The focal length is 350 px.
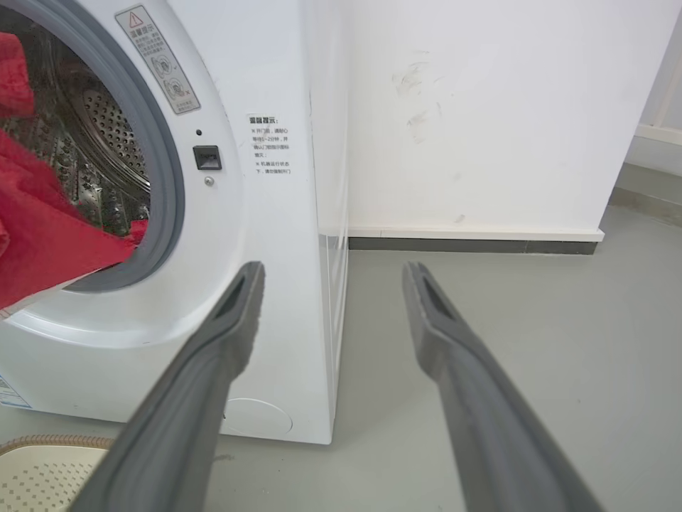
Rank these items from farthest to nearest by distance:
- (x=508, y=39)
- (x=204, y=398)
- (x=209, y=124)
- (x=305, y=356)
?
(x=508, y=39), (x=305, y=356), (x=209, y=124), (x=204, y=398)

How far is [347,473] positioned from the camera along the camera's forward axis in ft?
1.752

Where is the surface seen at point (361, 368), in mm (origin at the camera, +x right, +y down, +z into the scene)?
(41, 223, 698)

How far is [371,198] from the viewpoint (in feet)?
3.126

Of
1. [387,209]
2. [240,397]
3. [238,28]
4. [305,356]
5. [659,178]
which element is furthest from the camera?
[659,178]

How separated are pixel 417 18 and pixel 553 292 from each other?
2.286ft

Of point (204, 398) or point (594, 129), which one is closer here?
point (204, 398)

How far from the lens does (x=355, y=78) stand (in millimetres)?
792

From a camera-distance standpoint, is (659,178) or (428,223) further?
(659,178)

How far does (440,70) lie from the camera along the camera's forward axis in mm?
764

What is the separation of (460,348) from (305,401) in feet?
1.474

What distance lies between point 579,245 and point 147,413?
112.8 cm

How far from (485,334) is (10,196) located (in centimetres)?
79.3

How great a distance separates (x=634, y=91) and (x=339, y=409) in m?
0.901

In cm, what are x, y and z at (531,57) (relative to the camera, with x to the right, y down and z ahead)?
(40.2, -41.8, 73.1)

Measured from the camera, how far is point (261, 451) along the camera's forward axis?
0.562 metres

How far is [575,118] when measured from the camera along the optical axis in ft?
2.582

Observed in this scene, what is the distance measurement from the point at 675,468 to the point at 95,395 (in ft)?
2.964

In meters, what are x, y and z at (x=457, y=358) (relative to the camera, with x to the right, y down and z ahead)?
(0.025, 0.022, 0.077)

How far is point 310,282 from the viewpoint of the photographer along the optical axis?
0.359m

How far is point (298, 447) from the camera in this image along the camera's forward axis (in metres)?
0.567

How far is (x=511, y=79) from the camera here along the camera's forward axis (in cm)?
75.8
